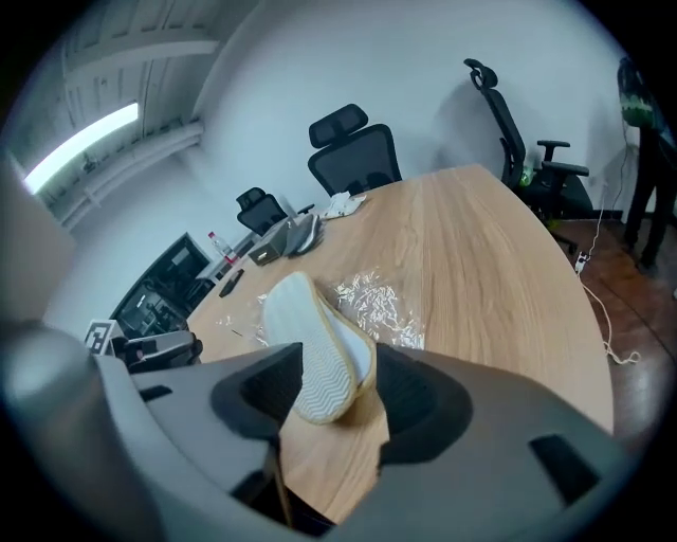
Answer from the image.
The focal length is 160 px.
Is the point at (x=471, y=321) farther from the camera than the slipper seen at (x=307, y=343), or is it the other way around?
the slipper seen at (x=307, y=343)
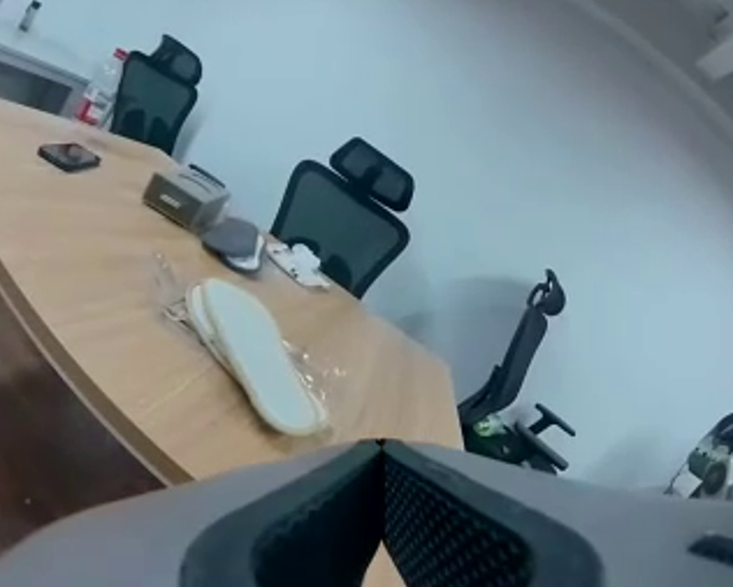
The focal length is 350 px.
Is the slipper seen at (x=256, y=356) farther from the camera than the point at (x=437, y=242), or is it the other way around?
the point at (x=437, y=242)
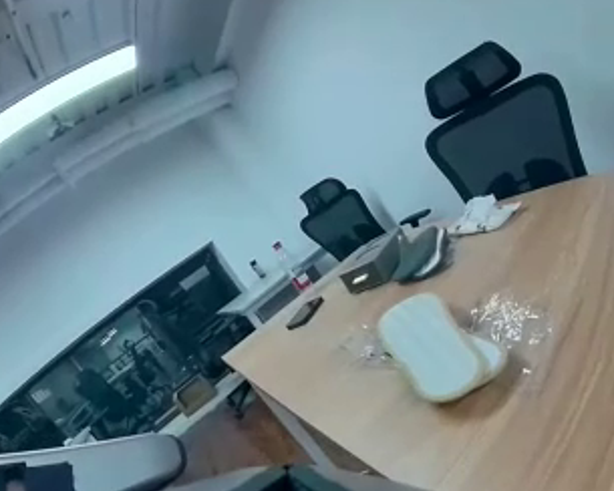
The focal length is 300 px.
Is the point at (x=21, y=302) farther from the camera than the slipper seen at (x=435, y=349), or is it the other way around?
the point at (x=21, y=302)
